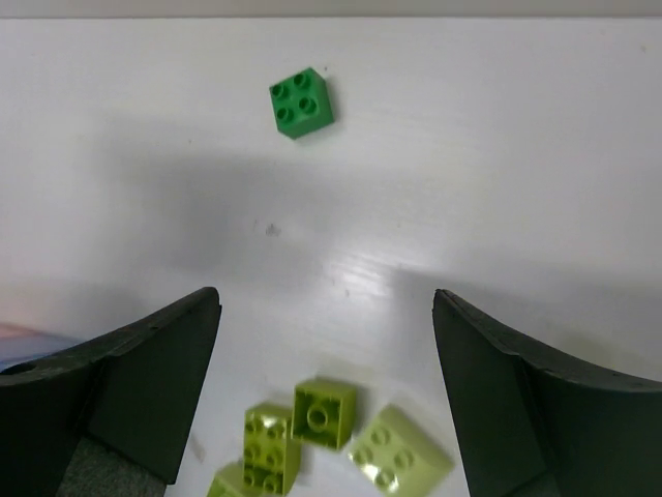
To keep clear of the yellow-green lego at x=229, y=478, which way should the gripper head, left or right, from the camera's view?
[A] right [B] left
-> [A]
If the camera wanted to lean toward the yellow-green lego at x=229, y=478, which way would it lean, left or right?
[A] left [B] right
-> [A]
